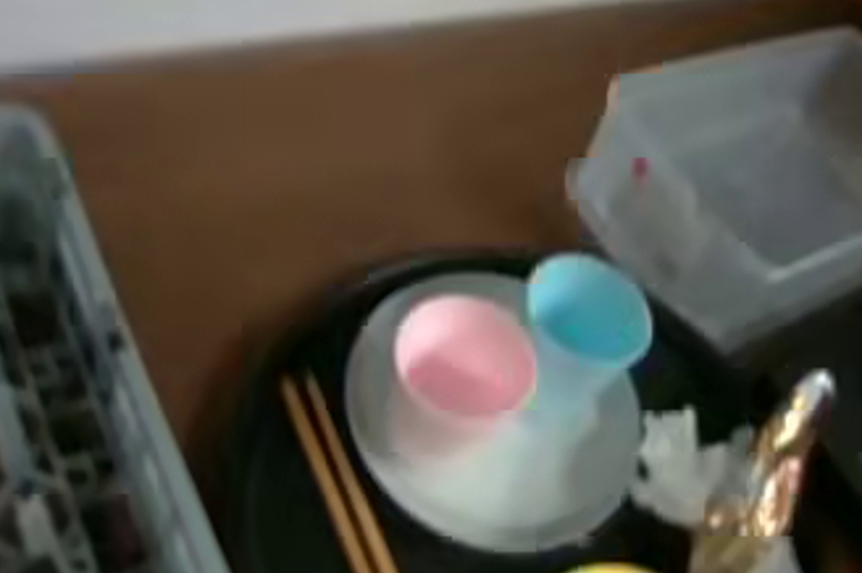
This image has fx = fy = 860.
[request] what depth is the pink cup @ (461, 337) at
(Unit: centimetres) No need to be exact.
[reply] 46 centimetres
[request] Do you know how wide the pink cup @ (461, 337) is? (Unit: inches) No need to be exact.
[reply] 3 inches
